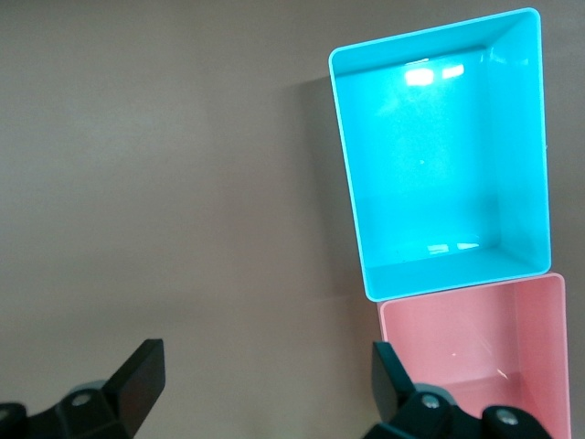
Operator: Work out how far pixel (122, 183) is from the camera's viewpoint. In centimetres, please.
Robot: 54.6 cm
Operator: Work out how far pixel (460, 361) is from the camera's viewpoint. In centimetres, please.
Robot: 58.7 cm
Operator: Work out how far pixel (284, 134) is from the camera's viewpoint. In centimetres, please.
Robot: 52.4 cm
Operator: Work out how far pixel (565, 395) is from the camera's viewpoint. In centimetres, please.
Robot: 49.8 cm
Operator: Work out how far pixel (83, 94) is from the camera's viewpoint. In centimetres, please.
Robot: 52.2 cm
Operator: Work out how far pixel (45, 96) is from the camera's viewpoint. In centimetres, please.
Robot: 52.4 cm
